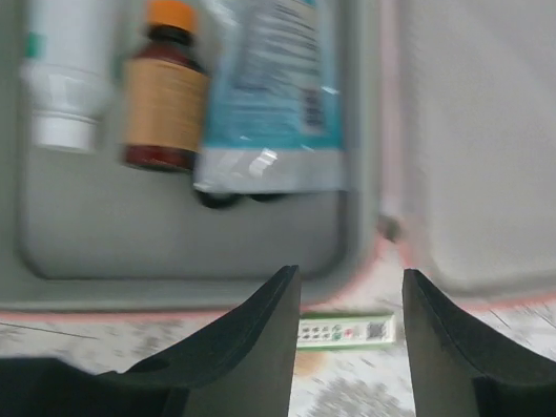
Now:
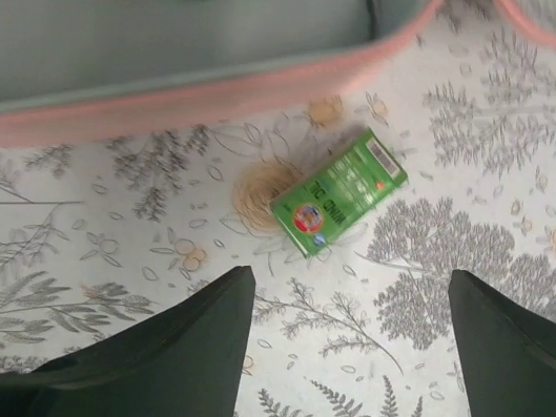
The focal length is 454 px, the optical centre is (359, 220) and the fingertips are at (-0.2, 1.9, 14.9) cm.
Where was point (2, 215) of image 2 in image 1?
[38, 338]
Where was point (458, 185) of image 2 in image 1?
[392, 372]
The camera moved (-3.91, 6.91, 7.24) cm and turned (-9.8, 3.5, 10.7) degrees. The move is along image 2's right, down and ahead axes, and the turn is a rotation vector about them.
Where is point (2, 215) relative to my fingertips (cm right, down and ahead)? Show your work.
Same point in image 1: (38, 338)
Lens distortion: small
Corrected for the turn = (38, 338) rotated by (9.8, -3.5, -10.7) degrees = (30, 321)
Shift in y = 321 − 215 = 106 px
Pixels from centre = 321 − 220 = 101 px
Depth = (focal length × move down − pixels from centre × move ahead) ÷ shift = (454 × 6.91 − 101 × 7.24) ÷ 106 = (3137.14 − 731.24) ÷ 106 = 2405.9 ÷ 106 = 22.7 cm
Right of the camera ≈ -18.1 cm
Down from the camera ≈ -0.2 cm
Offset = (right, down, depth) − fingertips = (-18.1, -0.2, 22.7) − (-0.2, 1.9, 14.9) = (-17.9, -2.1, 7.8) cm
Is that point where the fingertips would close? no
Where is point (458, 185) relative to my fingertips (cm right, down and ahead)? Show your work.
Same point in image 1: (392, 372)
Lens distortion: small
Corrected for the turn = (392, 372) rotated by (9.8, -3.5, -10.7) degrees = (383, 284)
Shift in y = 284 − 185 = 99 px
Pixels from centre = 284 − 220 = 64 px
Depth = (focal length × move down − pixels from centre × move ahead) ÷ shift = (454 × 6.91 − 64 × 7.24) ÷ 99 = (3137.14 − 463.36) ÷ 99 = 2673.78 ÷ 99 = 27.0 cm
Right of the camera = (x − centre x) × depth ÷ focal length = (458 − 359) × 27.0 ÷ 454 = 5.9 cm
Down from the camera = (y − centre y) × depth ÷ focal length = (185 − 220) × 27.0 ÷ 454 = -2.1 cm
Offset = (right, down, depth) − fingertips = (5.9, -2.1, 27.0) − (-0.2, 1.9, 14.9) = (6.1, -4.0, 12.1) cm
Is that point where the fingertips would close? no
